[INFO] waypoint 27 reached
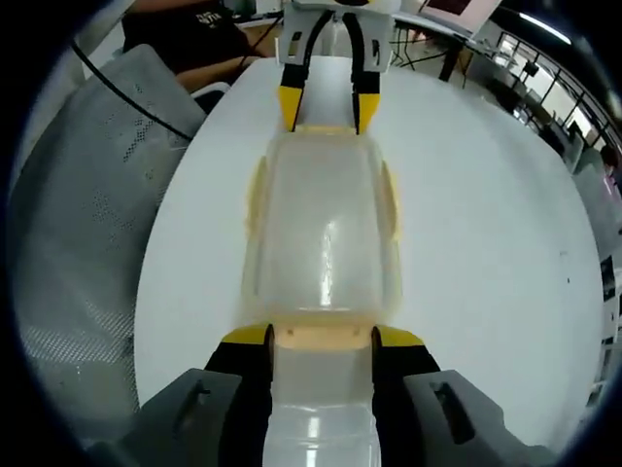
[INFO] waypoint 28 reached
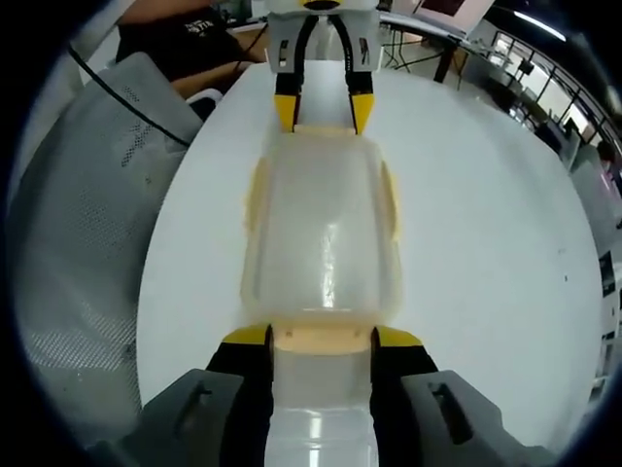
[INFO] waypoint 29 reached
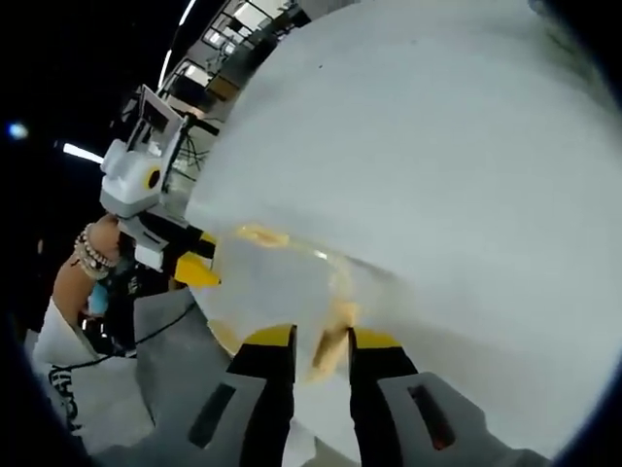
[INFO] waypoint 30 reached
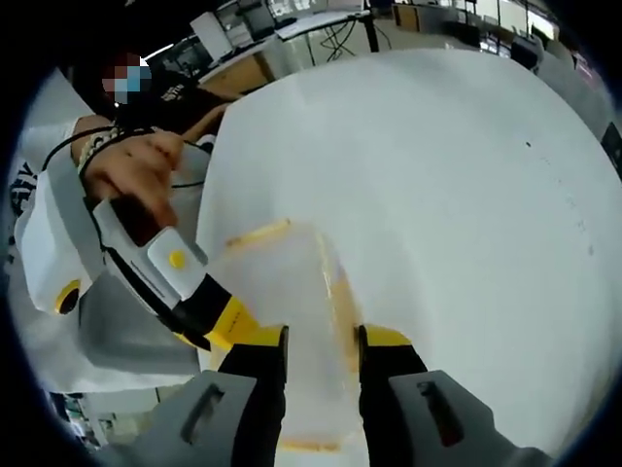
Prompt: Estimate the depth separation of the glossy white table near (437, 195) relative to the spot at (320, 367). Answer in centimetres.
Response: 3.2 centimeters

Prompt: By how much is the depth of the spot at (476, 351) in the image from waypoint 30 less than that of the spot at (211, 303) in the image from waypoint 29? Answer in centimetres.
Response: 22.5 centimeters

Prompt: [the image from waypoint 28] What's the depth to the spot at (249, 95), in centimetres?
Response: 25.2 centimeters

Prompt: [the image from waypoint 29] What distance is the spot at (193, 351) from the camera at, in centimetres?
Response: 30.6 centimeters

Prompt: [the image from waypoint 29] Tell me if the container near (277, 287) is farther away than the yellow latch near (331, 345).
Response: Yes

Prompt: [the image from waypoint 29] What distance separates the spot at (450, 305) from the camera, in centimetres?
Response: 13.1 centimeters

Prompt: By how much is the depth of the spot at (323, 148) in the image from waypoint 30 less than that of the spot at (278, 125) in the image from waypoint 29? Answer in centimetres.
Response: 7.0 centimeters

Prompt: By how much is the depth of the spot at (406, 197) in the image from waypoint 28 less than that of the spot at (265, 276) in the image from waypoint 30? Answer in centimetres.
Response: 5.0 centimeters

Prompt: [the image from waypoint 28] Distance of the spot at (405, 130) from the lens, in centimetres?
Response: 22.2 centimeters

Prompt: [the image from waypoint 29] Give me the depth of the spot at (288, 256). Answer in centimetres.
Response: 24.9 centimeters

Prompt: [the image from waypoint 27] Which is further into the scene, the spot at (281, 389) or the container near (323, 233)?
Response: The container near (323, 233)

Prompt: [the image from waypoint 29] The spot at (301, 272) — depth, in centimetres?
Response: 23.0 centimeters

